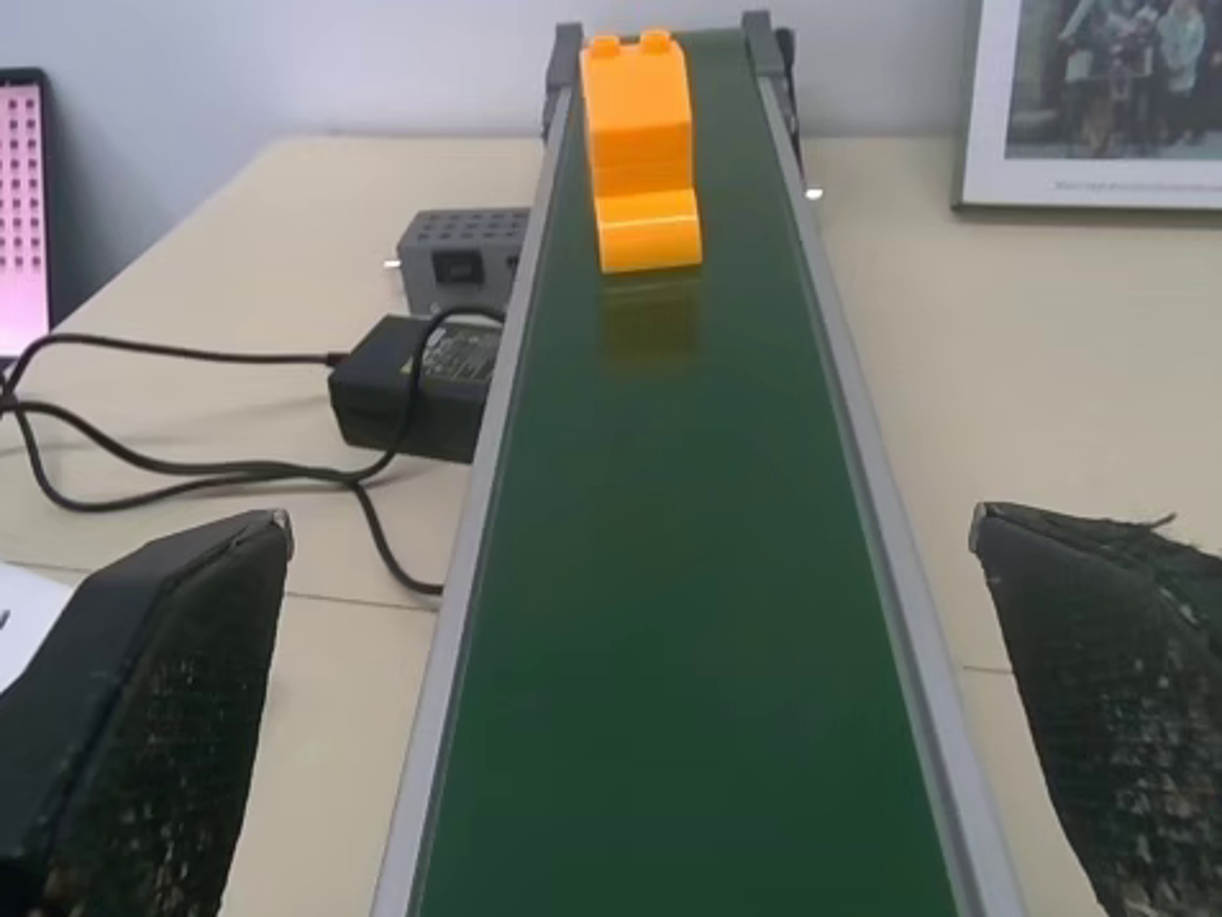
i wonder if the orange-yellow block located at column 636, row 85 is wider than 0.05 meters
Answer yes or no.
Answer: no
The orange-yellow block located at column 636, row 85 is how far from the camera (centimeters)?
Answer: 33 centimeters
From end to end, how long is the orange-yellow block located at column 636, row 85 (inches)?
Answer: 3 inches
